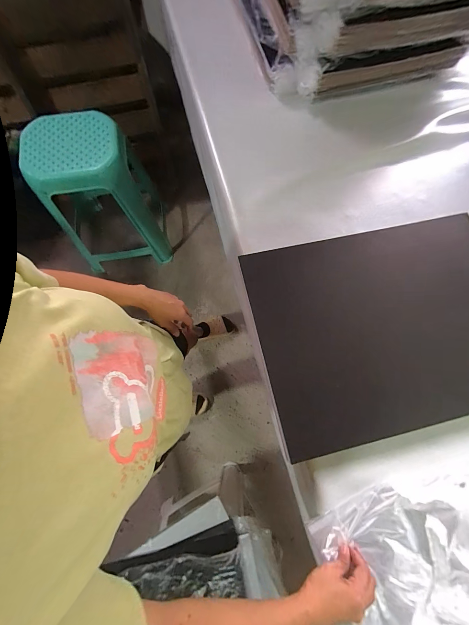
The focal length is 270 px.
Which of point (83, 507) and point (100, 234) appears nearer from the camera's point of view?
point (83, 507)

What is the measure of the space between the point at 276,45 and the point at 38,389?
824 millimetres

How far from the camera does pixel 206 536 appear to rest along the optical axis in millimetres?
633

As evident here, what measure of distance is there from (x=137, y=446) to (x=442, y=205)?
0.757 m

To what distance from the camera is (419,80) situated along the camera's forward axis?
670 mm

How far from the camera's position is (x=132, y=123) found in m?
1.242

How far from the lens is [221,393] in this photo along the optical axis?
1.253m

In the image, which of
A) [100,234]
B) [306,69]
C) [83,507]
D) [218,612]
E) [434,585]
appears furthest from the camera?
[100,234]

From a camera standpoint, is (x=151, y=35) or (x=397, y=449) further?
(x=151, y=35)

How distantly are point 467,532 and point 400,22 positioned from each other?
2.979ft

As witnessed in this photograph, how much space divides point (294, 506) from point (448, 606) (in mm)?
765

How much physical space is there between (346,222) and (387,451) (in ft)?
1.473

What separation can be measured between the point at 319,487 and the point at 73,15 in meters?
1.541

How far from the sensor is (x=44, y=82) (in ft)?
3.372

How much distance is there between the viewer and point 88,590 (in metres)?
0.250

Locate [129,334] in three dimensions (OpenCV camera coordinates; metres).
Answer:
(-0.116, 0.024, 0.303)

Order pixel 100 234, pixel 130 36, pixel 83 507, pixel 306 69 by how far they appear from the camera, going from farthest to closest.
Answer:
pixel 100 234, pixel 130 36, pixel 306 69, pixel 83 507

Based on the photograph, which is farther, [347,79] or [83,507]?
[347,79]

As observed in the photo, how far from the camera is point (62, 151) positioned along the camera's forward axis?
864 mm

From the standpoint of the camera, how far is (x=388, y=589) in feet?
1.372

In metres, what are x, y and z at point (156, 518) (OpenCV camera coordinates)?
(-0.313, 0.822, 1.095)

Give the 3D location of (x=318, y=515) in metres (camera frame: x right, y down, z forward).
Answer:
(0.139, 0.335, 0.453)

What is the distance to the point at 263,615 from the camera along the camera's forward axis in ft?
1.130
